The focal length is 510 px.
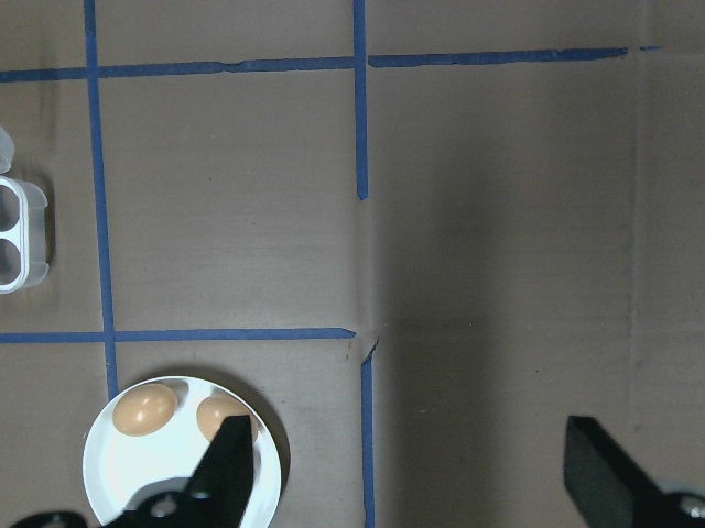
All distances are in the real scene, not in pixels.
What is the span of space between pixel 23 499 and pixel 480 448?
0.44 metres

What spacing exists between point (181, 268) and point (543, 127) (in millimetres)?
341

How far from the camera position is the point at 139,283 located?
1.524 feet

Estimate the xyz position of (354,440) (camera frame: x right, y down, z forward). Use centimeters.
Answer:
(-0.3, 16.1, 46.6)

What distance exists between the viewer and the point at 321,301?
1.499ft

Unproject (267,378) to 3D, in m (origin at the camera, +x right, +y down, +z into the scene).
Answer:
(-0.082, 0.105, 0.465)

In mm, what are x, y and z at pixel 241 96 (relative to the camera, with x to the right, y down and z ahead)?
(-101, -147, 445)

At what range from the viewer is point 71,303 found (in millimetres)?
469

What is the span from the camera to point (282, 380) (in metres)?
0.47

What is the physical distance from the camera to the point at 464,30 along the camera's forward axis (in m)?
0.43

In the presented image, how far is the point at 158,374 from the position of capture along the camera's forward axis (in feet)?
1.54

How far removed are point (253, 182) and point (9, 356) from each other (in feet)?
0.94

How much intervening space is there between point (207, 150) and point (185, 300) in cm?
13.7

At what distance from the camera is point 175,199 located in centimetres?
45.6

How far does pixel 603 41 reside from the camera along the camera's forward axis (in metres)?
0.42

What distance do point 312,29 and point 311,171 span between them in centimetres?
12.1

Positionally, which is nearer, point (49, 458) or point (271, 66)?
point (271, 66)

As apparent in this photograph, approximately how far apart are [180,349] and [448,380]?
0.25m

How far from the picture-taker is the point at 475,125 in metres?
0.44
